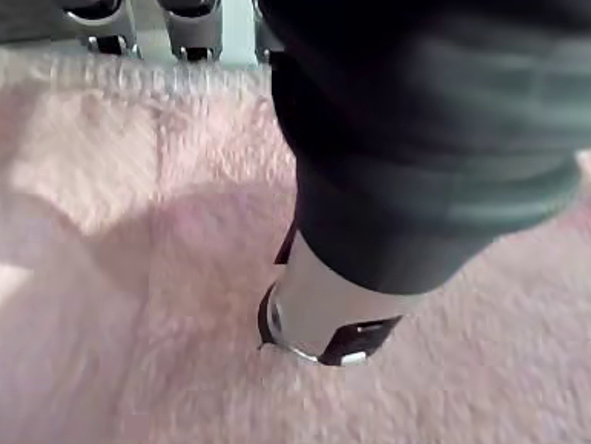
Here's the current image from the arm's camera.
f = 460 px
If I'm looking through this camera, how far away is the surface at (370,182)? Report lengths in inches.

Roughly 2.7 in.

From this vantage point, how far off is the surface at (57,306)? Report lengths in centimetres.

Roughly 13.4 cm.

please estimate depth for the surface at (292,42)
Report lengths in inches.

Roughly 2.5 in.

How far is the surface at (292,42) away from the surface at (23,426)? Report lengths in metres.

Roughly 0.125 m.

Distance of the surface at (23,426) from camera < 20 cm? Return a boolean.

True

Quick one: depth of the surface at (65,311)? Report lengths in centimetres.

Roughly 13.4 cm.

